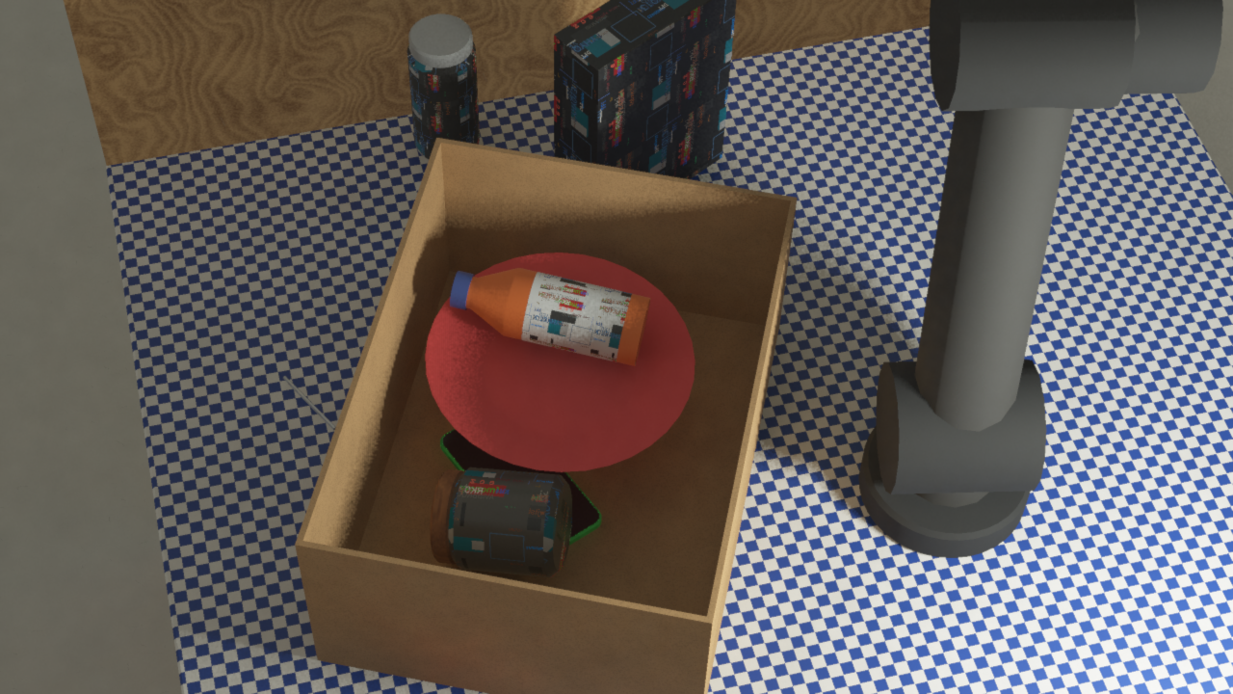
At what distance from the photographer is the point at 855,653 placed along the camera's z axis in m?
1.607

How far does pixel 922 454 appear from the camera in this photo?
5.178 feet

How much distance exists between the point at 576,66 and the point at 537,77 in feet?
1.464

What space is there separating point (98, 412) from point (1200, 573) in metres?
1.617

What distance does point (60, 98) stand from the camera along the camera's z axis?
3117mm

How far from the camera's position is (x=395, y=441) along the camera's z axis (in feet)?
5.620

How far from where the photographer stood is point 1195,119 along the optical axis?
3.142 m

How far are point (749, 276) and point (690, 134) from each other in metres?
0.171

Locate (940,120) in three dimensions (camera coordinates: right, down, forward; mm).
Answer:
(307, -215, 1952)

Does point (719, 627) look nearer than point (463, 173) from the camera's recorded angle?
Yes

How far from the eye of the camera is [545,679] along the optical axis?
1.541 metres

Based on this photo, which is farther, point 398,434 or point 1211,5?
point 398,434

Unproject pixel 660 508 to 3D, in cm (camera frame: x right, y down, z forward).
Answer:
(3.6, 13.2, 167.9)

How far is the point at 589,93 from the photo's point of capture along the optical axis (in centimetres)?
170.8

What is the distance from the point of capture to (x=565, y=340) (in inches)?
64.80

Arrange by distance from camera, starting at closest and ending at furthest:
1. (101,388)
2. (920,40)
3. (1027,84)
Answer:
(1027,84) < (920,40) < (101,388)

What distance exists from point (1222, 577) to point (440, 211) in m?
0.708
